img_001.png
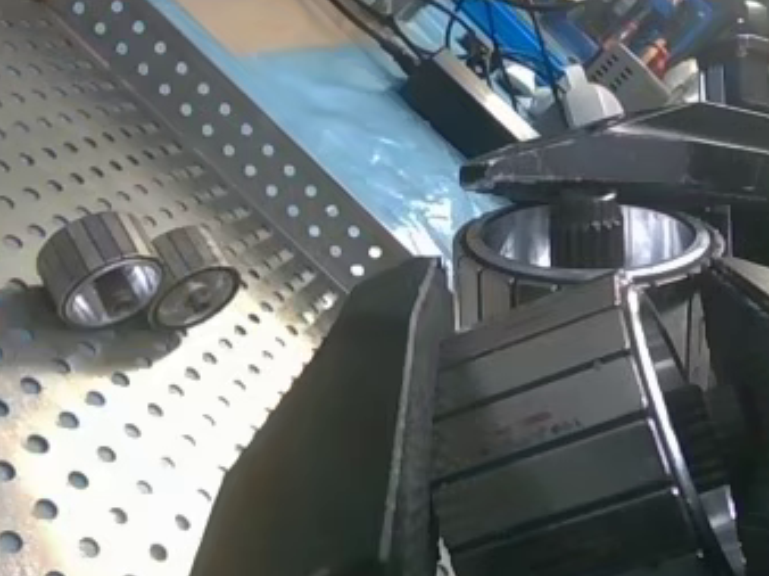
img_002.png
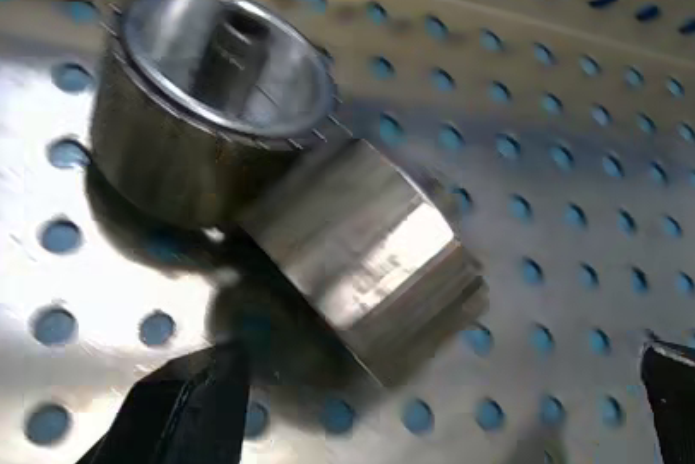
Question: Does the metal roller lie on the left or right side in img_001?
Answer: left

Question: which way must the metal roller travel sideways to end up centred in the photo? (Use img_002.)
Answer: right

